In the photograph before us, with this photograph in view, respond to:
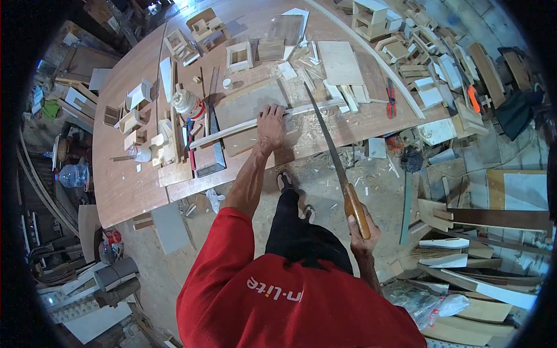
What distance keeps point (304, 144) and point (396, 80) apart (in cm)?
46.2

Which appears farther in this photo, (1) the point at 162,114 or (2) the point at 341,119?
(1) the point at 162,114

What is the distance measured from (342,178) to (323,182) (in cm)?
86.9

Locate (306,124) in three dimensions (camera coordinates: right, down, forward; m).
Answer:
(0.059, -0.178, 0.548)

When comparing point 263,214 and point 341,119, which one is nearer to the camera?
point 341,119

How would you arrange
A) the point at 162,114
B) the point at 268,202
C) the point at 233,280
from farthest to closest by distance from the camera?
1. the point at 268,202
2. the point at 162,114
3. the point at 233,280

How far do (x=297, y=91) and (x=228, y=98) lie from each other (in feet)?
0.777

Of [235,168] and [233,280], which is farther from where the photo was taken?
[235,168]

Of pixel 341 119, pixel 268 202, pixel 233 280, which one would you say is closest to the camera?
pixel 233 280

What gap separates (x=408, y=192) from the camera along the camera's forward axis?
1246 millimetres

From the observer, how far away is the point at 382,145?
1.198 metres

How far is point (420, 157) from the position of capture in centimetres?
119.5

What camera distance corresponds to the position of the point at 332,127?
541 mm

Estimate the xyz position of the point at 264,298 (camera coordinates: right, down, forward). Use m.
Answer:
(-0.032, 0.157, 0.197)

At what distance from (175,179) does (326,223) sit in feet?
3.467

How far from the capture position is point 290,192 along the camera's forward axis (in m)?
1.144

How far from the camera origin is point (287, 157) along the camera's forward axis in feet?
1.813

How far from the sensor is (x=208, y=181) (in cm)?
56.9

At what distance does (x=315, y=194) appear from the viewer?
1301 mm

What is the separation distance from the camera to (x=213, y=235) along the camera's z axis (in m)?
0.307

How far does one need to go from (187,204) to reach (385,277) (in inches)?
74.16

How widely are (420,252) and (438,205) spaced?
542 mm

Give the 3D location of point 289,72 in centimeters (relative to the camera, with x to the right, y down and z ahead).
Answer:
(0.3, -37.6, 54.6)
